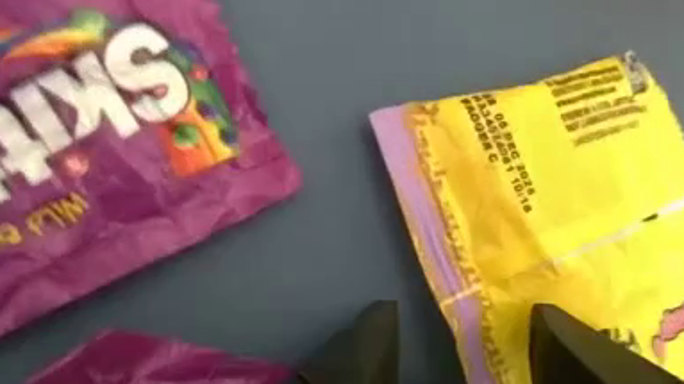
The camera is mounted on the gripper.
Does a move to the right take the gripper toward the magenta packet at (x=59, y=147)?
(1) No
(2) Yes
Answer: 1
If you use the magenta packet at (x=59, y=147) as a reference, is the yellow candy packet at (x=543, y=168) on the left or the right in the photo?
(1) left
(2) right
Answer: 2
Should the gripper move down or up in the image if it needs to close in on the yellow candy packet at (x=543, y=168)?
(1) down
(2) up
Answer: 2
